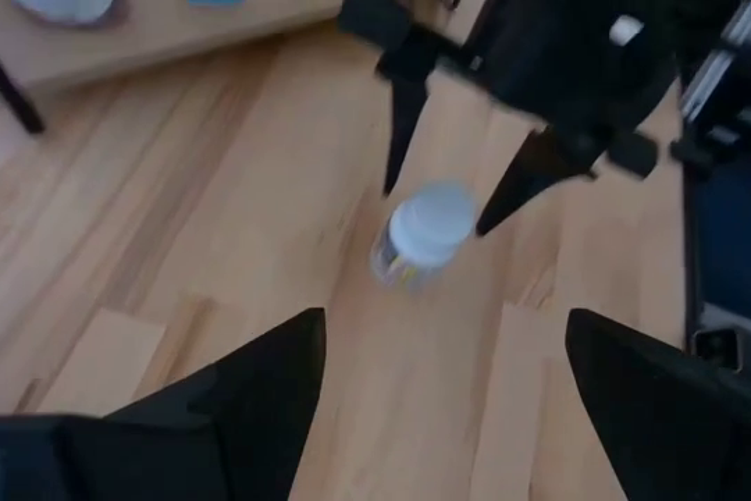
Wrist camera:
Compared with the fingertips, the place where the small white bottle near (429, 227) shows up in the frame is higher.
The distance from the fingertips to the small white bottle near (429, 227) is 17 cm.
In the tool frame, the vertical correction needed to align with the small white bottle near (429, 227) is 2 cm down.
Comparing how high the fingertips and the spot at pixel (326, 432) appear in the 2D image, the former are higher.
